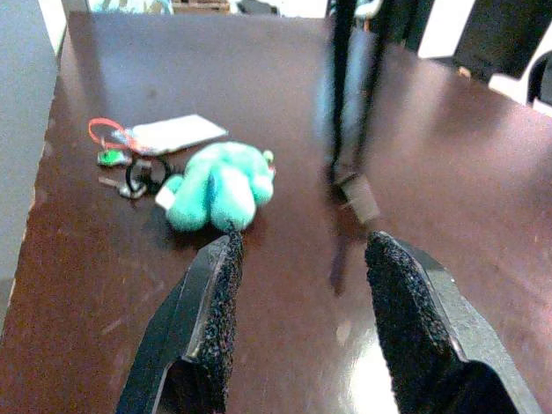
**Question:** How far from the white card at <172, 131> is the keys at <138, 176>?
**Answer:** A straight line from the keys at <138, 176> to the white card at <172, 131> would be 3.4 inches long.

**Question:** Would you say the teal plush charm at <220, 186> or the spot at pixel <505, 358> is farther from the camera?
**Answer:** Of the teal plush charm at <220, 186> and the spot at pixel <505, 358>, the one farther from the camera is the teal plush charm at <220, 186>.

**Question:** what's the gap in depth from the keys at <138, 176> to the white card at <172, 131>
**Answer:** Taking the keys at <138, 176> as the reference, the white card at <172, 131> is farther away by 2.7 inches.

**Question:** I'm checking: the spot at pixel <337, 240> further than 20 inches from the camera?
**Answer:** No

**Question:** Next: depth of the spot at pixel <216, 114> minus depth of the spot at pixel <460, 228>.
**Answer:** Compared with the spot at pixel <460, 228>, the spot at pixel <216, 114> is farther from the lens by 5.4 inches.

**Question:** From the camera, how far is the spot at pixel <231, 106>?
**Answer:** The estimated depth of the spot at pixel <231, 106> from the camera is 18.0 inches.

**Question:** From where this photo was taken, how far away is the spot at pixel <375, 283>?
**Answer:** Along the camera's viewing axis, the spot at pixel <375, 283> is 4.1 inches out.

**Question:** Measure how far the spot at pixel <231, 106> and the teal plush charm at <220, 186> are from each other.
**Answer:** A straight line from the spot at pixel <231, 106> to the teal plush charm at <220, 186> would be 9.3 inches long.

